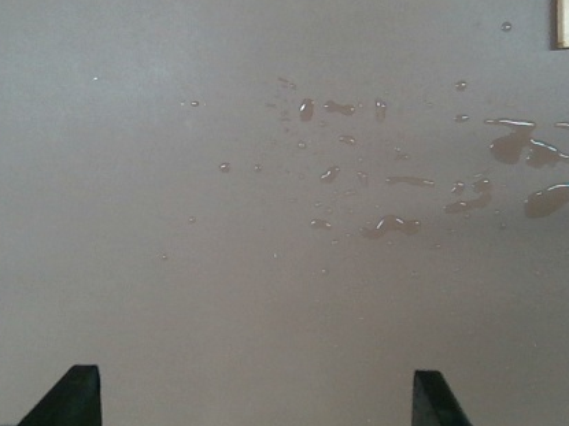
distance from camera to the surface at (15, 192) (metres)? 0.633
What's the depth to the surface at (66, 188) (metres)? 0.631
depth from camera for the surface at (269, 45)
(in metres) 0.586
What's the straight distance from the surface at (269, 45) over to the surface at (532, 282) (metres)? 0.420
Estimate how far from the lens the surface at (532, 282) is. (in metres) 0.638
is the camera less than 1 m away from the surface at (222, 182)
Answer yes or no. Yes.
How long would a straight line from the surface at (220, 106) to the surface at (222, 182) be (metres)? 0.089
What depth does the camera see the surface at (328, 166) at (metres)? 0.615
